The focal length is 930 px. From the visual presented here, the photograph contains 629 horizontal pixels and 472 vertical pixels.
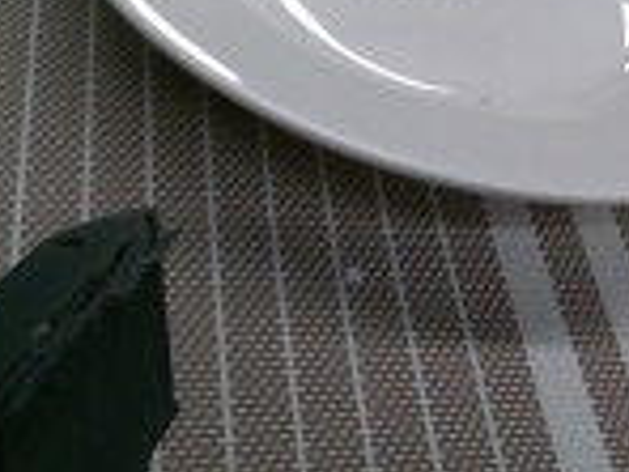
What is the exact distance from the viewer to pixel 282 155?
212 mm

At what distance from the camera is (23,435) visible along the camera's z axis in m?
0.07

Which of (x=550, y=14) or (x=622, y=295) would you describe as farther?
(x=550, y=14)

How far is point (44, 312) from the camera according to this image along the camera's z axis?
76 millimetres

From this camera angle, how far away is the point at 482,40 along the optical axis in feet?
0.81

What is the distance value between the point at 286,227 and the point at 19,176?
5.5 centimetres

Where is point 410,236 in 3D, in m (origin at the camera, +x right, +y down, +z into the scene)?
(0.022, 0.000, 0.204)

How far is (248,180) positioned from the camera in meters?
0.21

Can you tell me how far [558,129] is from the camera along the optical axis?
0.617ft

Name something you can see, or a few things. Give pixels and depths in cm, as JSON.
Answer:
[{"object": "mat", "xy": [380, 406], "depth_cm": 17.8}]

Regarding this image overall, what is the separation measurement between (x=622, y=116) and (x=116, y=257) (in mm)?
144

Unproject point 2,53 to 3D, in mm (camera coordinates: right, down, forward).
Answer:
(-69, -41, 216)

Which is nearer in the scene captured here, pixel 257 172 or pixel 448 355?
pixel 448 355

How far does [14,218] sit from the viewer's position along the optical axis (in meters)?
0.19

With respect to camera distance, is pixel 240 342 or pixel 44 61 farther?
pixel 44 61

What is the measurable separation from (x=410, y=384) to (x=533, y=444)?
0.03m

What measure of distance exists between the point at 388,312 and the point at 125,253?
4.30 inches

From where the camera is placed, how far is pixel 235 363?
7.06 inches
